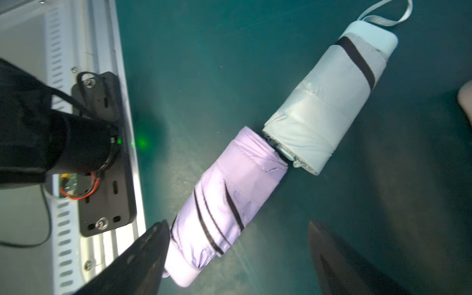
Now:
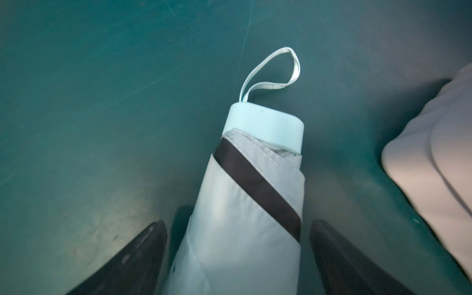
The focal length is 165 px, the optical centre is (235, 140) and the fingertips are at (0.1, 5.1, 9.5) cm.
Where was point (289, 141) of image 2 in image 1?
[384, 44]
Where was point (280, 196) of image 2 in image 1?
[368, 66]
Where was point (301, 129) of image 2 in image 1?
[395, 42]
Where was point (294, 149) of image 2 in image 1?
[385, 52]
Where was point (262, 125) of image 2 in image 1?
[369, 34]
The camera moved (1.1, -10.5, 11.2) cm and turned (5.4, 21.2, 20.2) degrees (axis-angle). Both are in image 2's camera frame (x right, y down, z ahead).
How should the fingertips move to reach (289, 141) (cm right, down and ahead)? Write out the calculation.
Match in image 1: (384, 44)
Lens distortion: small, but non-square pixels can throw off triangulation
Depth ≈ 10.0 cm
Right of the camera = (x - centre x) × depth / focal length = (289 - 235) × 10.0 / 165 = 3.3 cm
Down from the camera = (y - centre y) × depth / focal length = (141 - 140) × 10.0 / 165 = 0.1 cm
Offset = (right, down, depth) - fingertips = (3.3, 0.1, 10.0) - (0.1, 5.1, 9.5) = (3.2, -5.0, 0.5) cm
Between the fingers? no
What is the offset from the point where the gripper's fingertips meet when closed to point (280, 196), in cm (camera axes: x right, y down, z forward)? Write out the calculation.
Match in image 1: (368, 66)
Lens distortion: small, but non-square pixels can throw off triangulation
Depth ≈ 8.4 cm
Right of the camera ≈ 2.3 cm
Down from the camera ≈ 2.7 cm
Offset = (right, down, depth) - fingertips = (2.3, 2.7, 8.4) - (0.1, 5.1, 9.5) = (2.2, -2.4, -1.1) cm
Between the fingers? no
